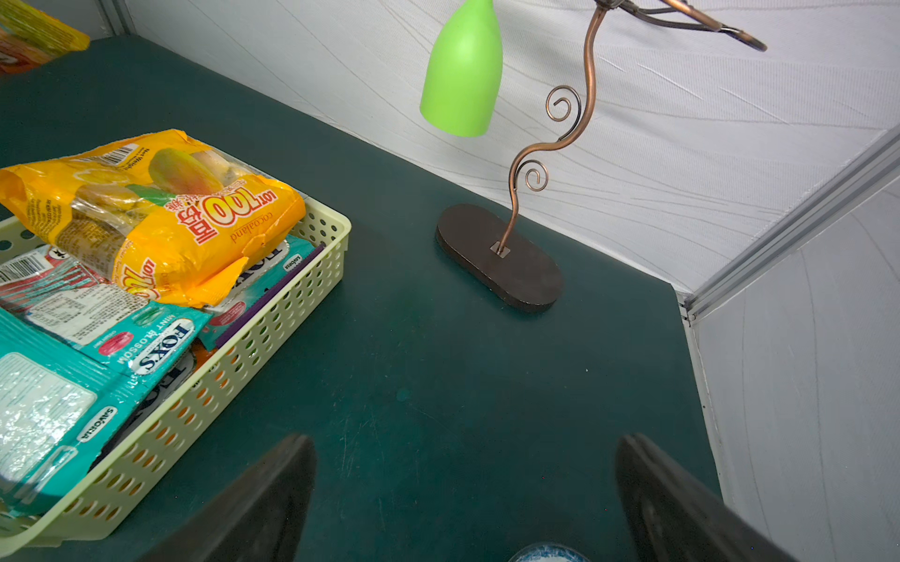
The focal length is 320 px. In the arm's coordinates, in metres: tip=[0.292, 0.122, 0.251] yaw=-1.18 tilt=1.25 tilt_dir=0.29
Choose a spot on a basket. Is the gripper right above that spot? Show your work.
Basket: pixel (92, 510)
Going straight down, the gripper lands at: (380, 548)
Error right in the picture: about -0.185 m
Error up in the picture: about 0.008 m
Picture right, in the arm's axes = (cos(yaw), sin(yaw)) = (cos(-1.18), sin(-1.18)) = (0.381, -0.925)
Picture up, in the arm's axes = (-sin(yaw), cos(yaw)) = (0.925, 0.381)
Move = error right * picture right + error up * picture up = -0.185 * (0.381, -0.925) + 0.008 * (0.925, 0.381) = (-0.063, 0.174) m
Goal = tip + move = (0.292, 0.122) + (-0.063, 0.174) = (0.229, 0.296) m
Length of the move = sqrt((-0.063)^2 + 0.174^2) = 0.185 m
Lined up (within 0.02 m)? 0.185 >= 0.02, so no
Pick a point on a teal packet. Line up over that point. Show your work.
Teal packet: pixel (264, 274)
Going straight down, the gripper lands at: (380, 548)
Error right in the picture: about -0.160 m
Error up in the picture: about 0.192 m
Picture right, in the arm's axes = (cos(yaw), sin(yaw)) = (cos(-1.18), sin(-1.18)) = (0.381, -0.925)
Picture up, in the arm's axes = (-sin(yaw), cos(yaw)) = (0.925, 0.381)
Move = error right * picture right + error up * picture up = -0.160 * (0.381, -0.925) + 0.192 * (0.925, 0.381) = (0.117, 0.221) m
Goal = tip + move = (0.292, 0.122) + (0.117, 0.221) = (0.409, 0.343) m
Length of the move = sqrt(0.117^2 + 0.221^2) = 0.250 m
Lined up before moving (within 0.02 m)? 0.250 >= 0.02, so no
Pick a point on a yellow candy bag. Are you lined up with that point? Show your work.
Yellow candy bag: pixel (154, 207)
Going straight down, the gripper lands at: (380, 548)
Error right in the picture: about -0.225 m
Error up in the picture: about 0.177 m
Picture right, in the arm's axes = (cos(yaw), sin(yaw)) = (cos(-1.18), sin(-1.18)) = (0.381, -0.925)
Picture up, in the arm's axes = (-sin(yaw), cos(yaw)) = (0.925, 0.381)
Move = error right * picture right + error up * picture up = -0.225 * (0.381, -0.925) + 0.177 * (0.925, 0.381) = (0.078, 0.276) m
Goal = tip + move = (0.292, 0.122) + (0.078, 0.276) = (0.370, 0.398) m
Length of the move = sqrt(0.078^2 + 0.276^2) = 0.287 m
Lined up (within 0.02 m)? 0.287 >= 0.02, so no
